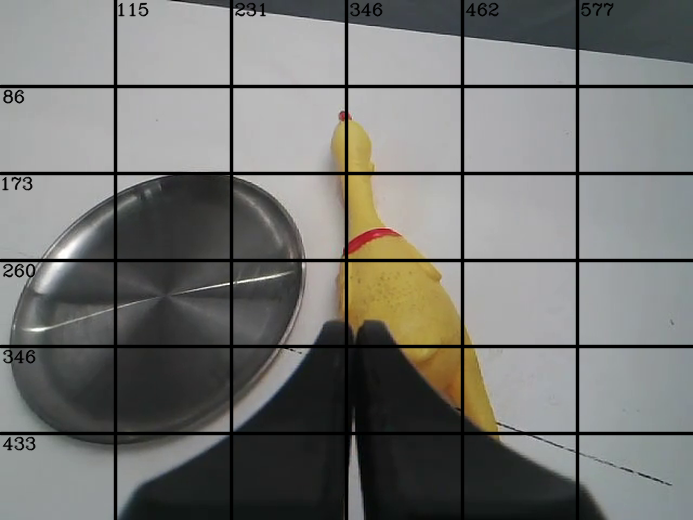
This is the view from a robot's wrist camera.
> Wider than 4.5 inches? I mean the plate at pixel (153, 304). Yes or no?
yes
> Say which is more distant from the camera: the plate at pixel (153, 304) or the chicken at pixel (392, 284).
the plate
